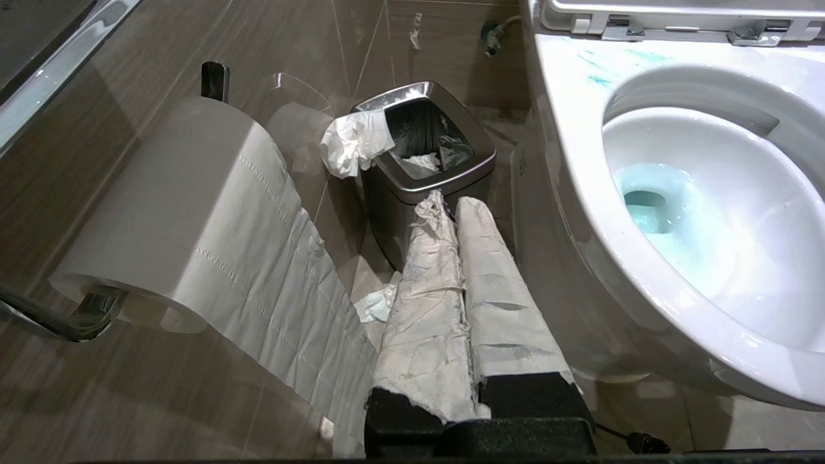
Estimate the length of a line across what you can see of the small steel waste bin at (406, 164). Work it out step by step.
Real span ≈ 21.5 cm
Endpoints: (365, 198), (470, 113)
Span in pixels = √((470 − 365)² + (198 − 113)²) = 135 px
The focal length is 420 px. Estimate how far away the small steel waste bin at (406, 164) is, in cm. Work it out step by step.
Distance from the camera = focal length × real span / span in pixels = 420 × 21.5 / 135 = 66.9 cm
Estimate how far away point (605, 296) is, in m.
0.432
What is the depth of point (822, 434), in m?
0.655
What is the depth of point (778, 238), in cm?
51.7
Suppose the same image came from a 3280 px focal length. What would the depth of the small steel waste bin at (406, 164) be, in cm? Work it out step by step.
Distance from the camera = focal length × real span / span in pixels = 3280 × 21.5 / 135 = 522.4 cm
